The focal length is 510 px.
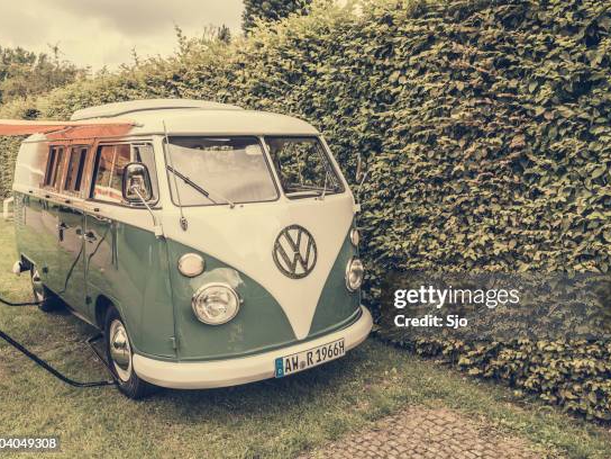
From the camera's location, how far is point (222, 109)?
4992mm

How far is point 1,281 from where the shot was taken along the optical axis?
26.9ft

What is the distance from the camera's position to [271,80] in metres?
6.73

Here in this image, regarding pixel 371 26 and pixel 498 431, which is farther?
pixel 371 26

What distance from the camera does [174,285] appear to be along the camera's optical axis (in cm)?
379

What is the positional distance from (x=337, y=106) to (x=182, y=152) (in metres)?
2.33

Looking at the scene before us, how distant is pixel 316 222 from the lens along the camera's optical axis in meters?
4.36

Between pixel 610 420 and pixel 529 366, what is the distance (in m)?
0.70

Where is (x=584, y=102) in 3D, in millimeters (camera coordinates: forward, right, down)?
(3766, 2095, -949)

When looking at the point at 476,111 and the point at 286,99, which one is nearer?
the point at 476,111

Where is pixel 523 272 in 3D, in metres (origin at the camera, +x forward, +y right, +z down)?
(4.26, 1.85, 0.37)

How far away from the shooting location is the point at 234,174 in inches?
168

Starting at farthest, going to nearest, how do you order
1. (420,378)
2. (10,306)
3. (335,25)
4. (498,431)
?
(10,306) → (335,25) → (420,378) → (498,431)

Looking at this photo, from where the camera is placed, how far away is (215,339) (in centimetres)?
383

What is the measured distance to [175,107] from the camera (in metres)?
5.11

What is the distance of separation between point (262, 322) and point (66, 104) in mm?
11814

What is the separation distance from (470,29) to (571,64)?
96 cm

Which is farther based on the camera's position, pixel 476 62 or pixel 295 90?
pixel 295 90

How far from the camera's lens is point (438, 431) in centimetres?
399

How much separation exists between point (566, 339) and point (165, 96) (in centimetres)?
788

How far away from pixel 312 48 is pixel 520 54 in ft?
8.94

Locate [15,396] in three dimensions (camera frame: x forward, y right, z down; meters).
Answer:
(4.60, -2.58, 1.48)

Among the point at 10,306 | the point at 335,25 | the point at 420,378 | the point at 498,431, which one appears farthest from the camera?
the point at 10,306
